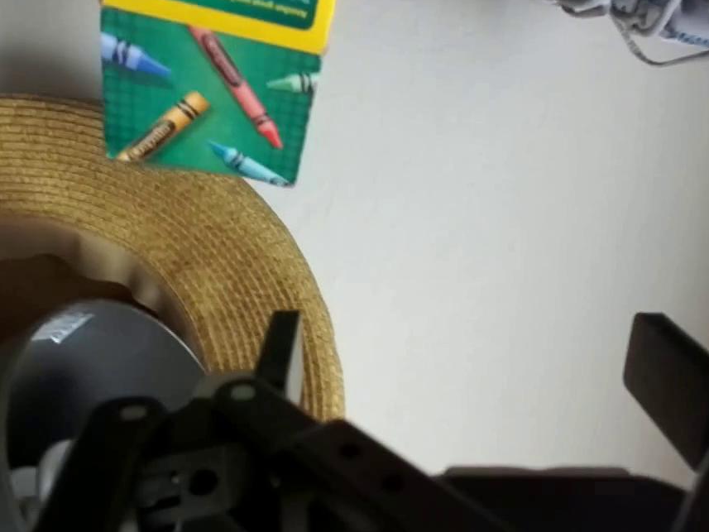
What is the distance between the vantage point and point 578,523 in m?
0.086

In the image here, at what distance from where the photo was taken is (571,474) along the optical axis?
0.096 metres

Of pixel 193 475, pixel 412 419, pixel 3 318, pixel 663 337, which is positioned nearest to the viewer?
pixel 193 475

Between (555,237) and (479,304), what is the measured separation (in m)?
0.087

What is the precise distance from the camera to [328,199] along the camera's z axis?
1.417 ft

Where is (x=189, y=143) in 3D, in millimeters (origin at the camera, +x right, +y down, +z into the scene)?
(-63, -46, 229)

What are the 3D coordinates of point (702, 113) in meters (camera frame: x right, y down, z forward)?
(0.306, -0.134, 0.537)

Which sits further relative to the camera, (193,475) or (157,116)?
(157,116)

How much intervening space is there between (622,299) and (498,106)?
211 mm

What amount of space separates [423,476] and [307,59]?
16.0 cm

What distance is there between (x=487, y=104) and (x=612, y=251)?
176mm

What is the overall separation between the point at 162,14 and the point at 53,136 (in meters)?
0.140

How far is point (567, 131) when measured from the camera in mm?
492

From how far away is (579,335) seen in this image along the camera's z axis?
52.9 centimetres

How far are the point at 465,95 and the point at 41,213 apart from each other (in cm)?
30.1

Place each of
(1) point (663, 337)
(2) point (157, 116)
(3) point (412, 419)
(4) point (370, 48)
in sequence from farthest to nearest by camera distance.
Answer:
(3) point (412, 419) → (4) point (370, 48) → (2) point (157, 116) → (1) point (663, 337)

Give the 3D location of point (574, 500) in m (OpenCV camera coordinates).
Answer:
(0.032, 0.035, 0.090)

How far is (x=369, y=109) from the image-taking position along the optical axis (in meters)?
0.431

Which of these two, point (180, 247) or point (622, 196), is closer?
point (180, 247)

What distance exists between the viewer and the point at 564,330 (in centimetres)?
52.3

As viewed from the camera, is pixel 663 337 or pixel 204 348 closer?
pixel 663 337

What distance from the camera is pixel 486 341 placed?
497mm

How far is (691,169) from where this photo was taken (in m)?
0.543
